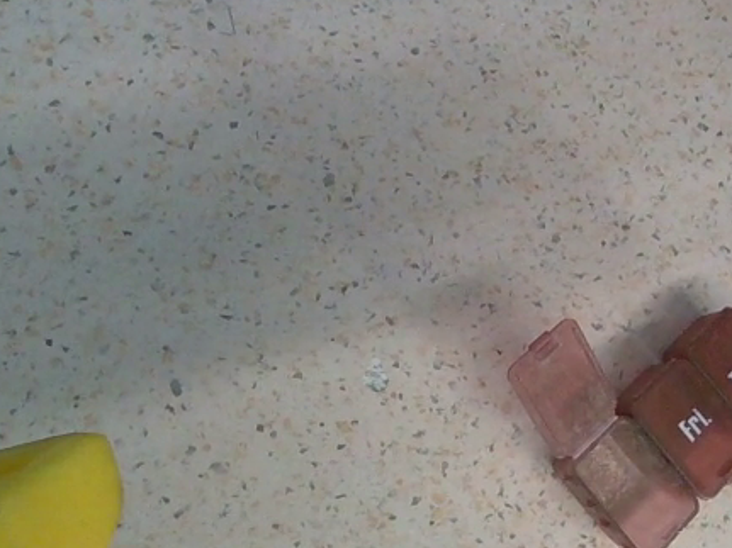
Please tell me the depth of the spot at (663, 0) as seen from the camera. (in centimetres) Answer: 26.6
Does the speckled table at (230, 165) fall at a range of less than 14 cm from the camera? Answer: no
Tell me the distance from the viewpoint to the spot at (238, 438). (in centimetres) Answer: 21.7
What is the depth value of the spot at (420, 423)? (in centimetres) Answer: 22.3
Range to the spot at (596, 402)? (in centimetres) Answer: 20.3
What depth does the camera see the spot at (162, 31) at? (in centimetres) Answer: 24.3
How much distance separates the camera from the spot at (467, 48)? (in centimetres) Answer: 25.3
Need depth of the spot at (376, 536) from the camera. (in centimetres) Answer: 21.5
